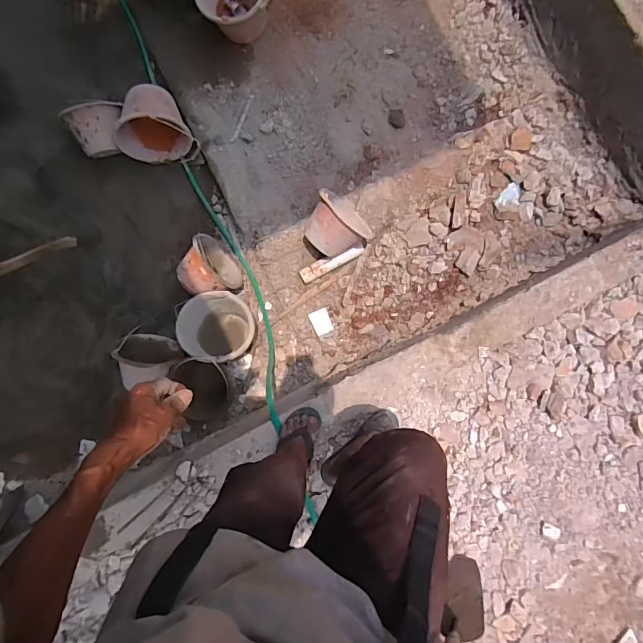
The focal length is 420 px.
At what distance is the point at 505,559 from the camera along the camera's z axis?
4.041ft

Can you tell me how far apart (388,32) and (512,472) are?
1678 millimetres

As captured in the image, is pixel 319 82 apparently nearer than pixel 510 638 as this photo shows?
No

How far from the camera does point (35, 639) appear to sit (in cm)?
32.3

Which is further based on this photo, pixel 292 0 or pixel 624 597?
pixel 292 0

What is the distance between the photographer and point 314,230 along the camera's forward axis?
1548mm

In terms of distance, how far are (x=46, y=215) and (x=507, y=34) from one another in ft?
6.495

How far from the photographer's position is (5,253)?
1.720 meters

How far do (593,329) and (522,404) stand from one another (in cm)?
31.7

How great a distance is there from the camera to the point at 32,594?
1.074ft

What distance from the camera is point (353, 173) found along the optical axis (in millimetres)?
1680

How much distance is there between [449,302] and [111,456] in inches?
55.56

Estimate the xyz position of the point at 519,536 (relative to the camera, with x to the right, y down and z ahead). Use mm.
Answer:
(579, 629, 1237)

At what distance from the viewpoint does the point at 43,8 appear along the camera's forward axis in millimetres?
1788

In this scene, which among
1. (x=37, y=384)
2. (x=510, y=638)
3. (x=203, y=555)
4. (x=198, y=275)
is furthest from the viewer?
(x=37, y=384)

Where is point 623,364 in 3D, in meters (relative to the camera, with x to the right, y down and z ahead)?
(0.902, 0.129, 1.263)

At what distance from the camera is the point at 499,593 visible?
1.220 m

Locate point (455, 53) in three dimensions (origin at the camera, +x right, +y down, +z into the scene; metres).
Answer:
(0.526, -1.054, 1.661)

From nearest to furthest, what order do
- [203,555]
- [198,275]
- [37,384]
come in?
[203,555] → [198,275] → [37,384]

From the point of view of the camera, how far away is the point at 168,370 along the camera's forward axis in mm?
1644

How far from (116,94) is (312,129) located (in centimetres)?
87.2

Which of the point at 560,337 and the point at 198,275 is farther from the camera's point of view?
the point at 198,275

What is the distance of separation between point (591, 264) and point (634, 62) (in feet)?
2.278
